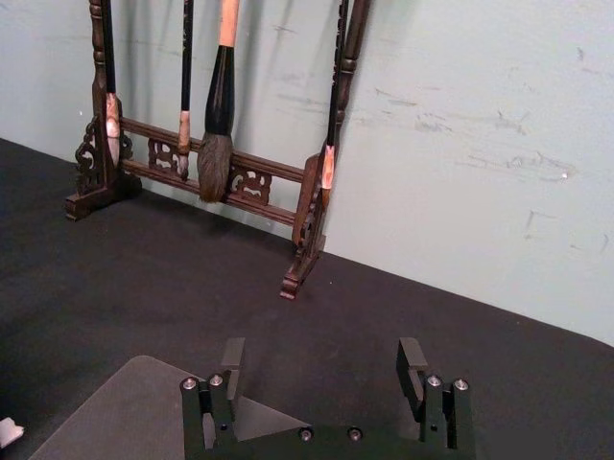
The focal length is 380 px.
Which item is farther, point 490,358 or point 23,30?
point 23,30

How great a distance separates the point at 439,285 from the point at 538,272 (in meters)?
0.092

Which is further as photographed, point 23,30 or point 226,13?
point 23,30

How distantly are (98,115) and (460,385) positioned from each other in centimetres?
41.2

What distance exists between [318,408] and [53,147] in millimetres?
520

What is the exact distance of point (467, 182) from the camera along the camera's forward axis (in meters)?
0.347

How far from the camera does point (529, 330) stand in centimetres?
35.9

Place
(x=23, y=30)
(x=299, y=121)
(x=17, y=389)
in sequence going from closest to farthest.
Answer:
1. (x=17, y=389)
2. (x=299, y=121)
3. (x=23, y=30)

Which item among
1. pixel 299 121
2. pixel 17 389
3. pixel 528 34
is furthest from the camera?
pixel 299 121

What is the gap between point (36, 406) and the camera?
0.224 m

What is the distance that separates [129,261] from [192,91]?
0.655ft

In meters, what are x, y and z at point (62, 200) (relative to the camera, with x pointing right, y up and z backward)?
(-0.280, 0.034, -0.434)

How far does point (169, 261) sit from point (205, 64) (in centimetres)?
21.2

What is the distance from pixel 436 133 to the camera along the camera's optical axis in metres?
0.341

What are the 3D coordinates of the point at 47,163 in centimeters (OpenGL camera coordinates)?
(-35.0, 9.1, -51.0)

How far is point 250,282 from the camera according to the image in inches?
14.27

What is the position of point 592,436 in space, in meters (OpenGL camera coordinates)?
(0.204, -0.146, -0.266)

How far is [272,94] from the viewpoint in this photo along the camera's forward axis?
385mm

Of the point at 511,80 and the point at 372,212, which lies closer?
the point at 511,80

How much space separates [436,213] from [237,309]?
8.28 inches

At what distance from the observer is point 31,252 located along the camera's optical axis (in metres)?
0.347

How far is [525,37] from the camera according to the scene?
289mm

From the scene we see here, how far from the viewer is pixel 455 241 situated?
37.4cm
